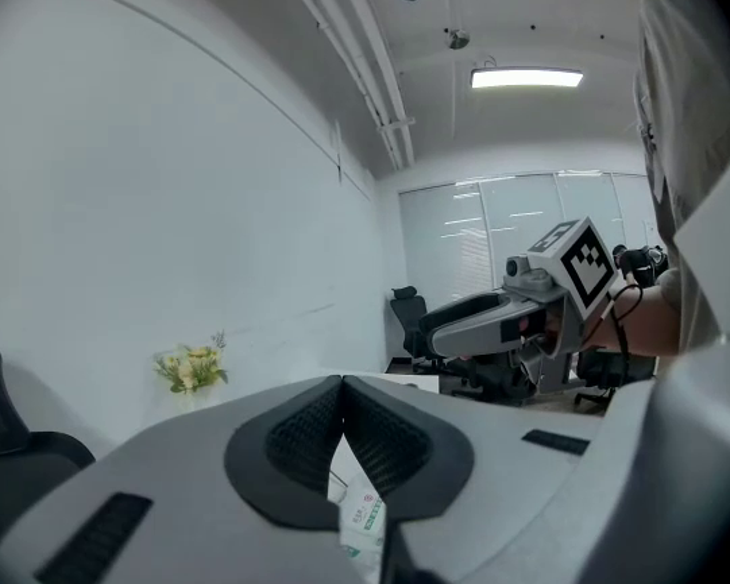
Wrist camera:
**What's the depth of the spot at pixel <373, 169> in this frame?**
2.30m

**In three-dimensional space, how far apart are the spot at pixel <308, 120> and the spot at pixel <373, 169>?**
1.53m

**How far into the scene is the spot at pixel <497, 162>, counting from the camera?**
1.89m

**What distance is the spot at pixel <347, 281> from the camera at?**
1.37m

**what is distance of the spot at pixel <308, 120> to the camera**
0.94m

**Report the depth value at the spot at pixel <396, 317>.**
2.34m

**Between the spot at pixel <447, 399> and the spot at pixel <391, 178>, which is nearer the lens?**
The spot at pixel <447, 399>

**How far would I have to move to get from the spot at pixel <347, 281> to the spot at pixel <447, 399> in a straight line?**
1.31m

